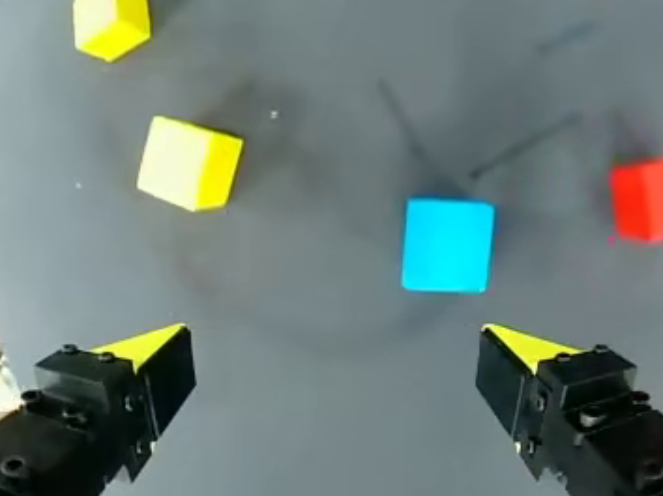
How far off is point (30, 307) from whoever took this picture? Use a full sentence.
The range from the camera to point (30, 307) is 216 millimeters.
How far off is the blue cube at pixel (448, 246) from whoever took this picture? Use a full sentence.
The range from the camera to the blue cube at pixel (448, 246) is 129 millimeters.
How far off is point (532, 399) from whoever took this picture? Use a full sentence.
The range from the camera to point (532, 399) is 72 millimeters.
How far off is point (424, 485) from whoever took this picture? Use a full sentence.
The range from the camera to point (424, 485) is 178 millimeters.
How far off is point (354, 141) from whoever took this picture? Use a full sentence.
The range from the camera to point (354, 141) is 159 millimeters.
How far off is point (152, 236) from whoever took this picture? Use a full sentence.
The range from the camera to point (152, 236) is 184 millimeters.
